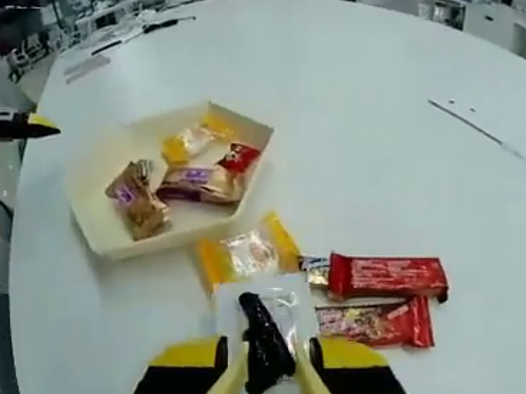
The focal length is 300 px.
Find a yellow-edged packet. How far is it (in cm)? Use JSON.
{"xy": [265, 251], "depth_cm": 20.8}
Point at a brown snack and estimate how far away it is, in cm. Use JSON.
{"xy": [144, 215], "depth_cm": 24.2}
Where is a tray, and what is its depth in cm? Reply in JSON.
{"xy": [135, 141], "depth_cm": 33.9}
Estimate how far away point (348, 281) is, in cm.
19.5
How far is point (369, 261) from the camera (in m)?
0.203
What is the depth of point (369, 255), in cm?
22.1
